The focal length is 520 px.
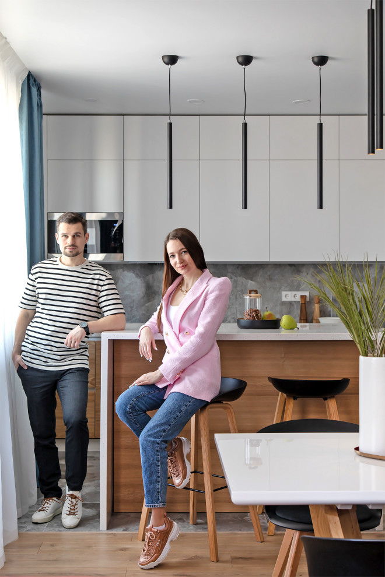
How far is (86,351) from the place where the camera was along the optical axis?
2.80 m

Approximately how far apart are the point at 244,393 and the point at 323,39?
2006 mm

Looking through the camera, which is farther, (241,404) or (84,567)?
(241,404)

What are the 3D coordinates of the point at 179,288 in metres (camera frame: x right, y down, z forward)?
(-0.06, 0.00, 2.51)

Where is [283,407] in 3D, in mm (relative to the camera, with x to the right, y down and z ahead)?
(438, 575, 2500)

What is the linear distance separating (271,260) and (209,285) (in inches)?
77.1

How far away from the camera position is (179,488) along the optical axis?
2312mm

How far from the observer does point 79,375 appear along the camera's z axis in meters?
2.71

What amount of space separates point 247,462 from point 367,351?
430mm

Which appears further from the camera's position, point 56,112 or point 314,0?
point 56,112

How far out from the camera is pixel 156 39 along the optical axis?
2.90m

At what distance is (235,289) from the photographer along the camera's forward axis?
4.52 meters

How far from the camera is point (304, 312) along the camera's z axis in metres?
4.47

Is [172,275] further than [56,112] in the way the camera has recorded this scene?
No

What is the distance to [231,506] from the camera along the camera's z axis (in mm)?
2732

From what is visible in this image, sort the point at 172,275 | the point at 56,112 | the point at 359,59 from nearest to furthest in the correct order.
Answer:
the point at 172,275 → the point at 359,59 → the point at 56,112

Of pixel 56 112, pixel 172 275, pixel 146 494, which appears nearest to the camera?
pixel 146 494

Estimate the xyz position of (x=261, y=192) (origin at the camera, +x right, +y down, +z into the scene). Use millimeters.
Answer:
(560, -777, 4195)

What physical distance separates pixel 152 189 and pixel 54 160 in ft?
2.66

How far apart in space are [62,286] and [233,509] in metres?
1.49

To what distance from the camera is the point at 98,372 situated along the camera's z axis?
3.96 meters

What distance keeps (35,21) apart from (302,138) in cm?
227

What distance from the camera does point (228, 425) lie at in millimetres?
2691
